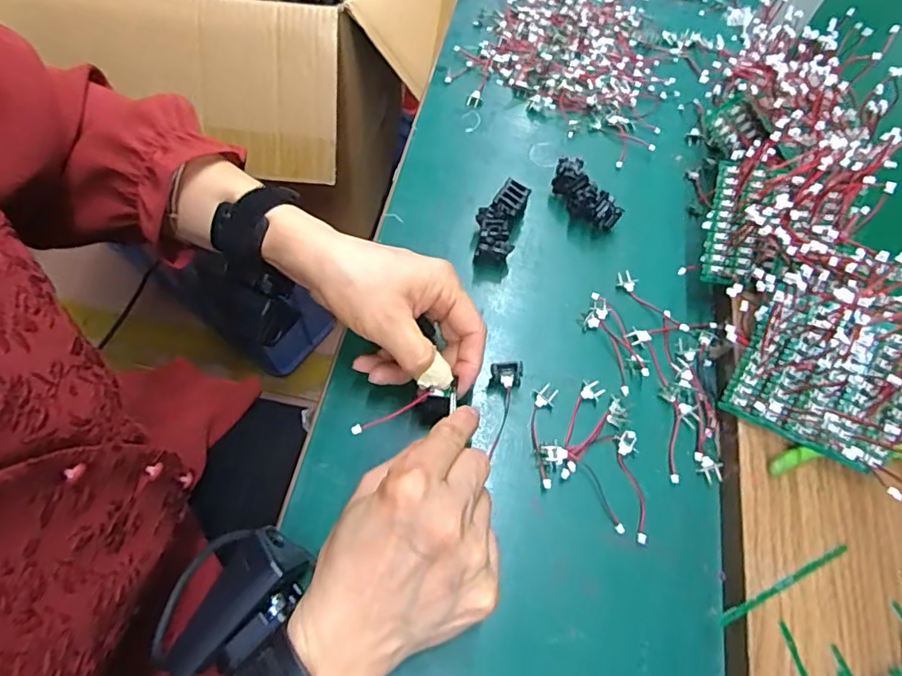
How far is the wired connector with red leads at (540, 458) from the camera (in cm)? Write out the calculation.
Edges: (548, 384), (541, 488)
True span ≈ 6.6 cm
Span in the image = √((548 − 541)² + (488 − 384)²) = 104 px
Focal length ≈ 550 px
Depth = focal length × true span ÷ span in the image = 550 × 6.6 ÷ 104 = 34.9 cm
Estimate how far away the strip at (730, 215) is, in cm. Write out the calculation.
Edges: (735, 160), (729, 284)
True span ≈ 8.4 cm
Span in the image = √((735 − 729)² + (284 − 160)²) = 124 px
Depth = focal length × true span ÷ span in the image = 550 × 8.4 ÷ 124 = 37.3 cm
